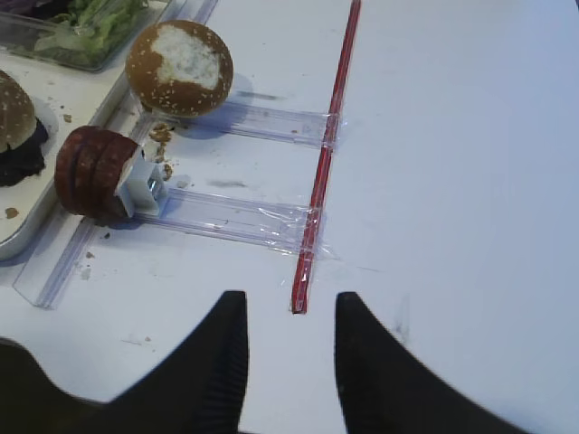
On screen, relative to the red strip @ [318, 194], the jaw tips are lower.
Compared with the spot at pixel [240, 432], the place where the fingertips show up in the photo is higher.
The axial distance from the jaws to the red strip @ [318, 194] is 0.24 metres.
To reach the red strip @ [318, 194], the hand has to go right.
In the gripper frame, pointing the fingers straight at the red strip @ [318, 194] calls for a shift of 0.02 metres to the right and 0.05 metres down.
